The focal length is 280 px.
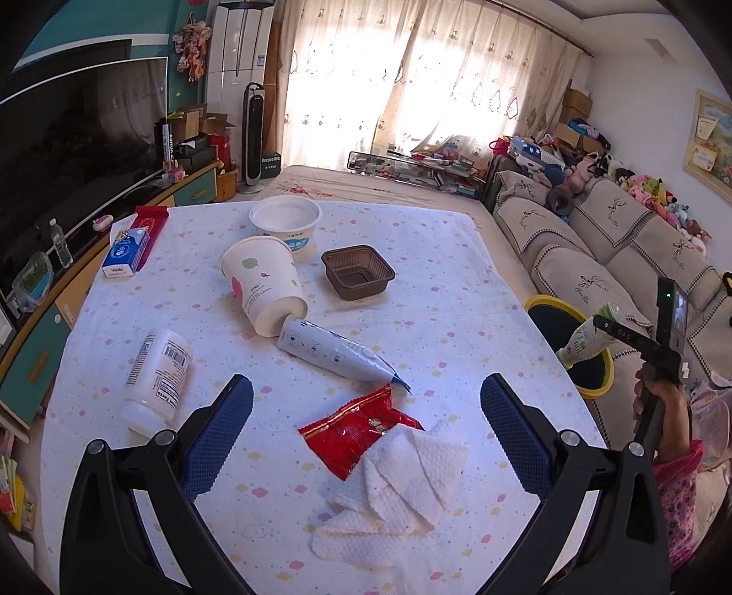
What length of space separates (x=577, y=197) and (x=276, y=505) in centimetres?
259.4

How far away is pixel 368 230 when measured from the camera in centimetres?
41.7

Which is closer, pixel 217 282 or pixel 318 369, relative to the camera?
pixel 318 369

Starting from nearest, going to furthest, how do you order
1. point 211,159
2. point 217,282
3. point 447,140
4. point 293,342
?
point 293,342 → point 217,282 → point 211,159 → point 447,140

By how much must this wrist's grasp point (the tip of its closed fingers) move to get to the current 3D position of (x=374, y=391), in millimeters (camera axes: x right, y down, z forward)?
(10, 42, 101)

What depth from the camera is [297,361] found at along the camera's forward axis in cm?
24.2

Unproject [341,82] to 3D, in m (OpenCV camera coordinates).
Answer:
(-0.209, -2.038, 2.030)

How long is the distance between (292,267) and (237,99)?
235.9 centimetres

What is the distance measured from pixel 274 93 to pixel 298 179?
105.0 centimetres

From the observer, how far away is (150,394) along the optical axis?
0.147 m

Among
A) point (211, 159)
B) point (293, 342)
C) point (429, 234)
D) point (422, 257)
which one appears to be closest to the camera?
point (293, 342)

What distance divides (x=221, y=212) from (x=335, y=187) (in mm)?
1737

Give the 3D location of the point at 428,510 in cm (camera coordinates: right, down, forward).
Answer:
(4.3, 13.8, 14.5)

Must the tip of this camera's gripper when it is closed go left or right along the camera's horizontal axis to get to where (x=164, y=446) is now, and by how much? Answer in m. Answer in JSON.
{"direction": "left", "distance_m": 0.055}

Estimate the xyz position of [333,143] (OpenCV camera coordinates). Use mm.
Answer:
(-292, -1543, 2446)

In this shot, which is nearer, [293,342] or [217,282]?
[293,342]

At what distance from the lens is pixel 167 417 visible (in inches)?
6.10

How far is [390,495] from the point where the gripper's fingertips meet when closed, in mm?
95

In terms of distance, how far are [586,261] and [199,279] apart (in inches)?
64.39

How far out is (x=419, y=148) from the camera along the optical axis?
2.442 metres

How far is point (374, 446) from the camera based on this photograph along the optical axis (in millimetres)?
177

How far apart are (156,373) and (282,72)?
2899mm

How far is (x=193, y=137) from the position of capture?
1451 millimetres

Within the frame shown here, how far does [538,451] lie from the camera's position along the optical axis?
6.1 cm

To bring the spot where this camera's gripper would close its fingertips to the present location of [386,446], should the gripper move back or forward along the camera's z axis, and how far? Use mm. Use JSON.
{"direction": "forward", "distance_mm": 41}

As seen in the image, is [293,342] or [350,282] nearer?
[293,342]

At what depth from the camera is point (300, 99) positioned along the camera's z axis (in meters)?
2.137
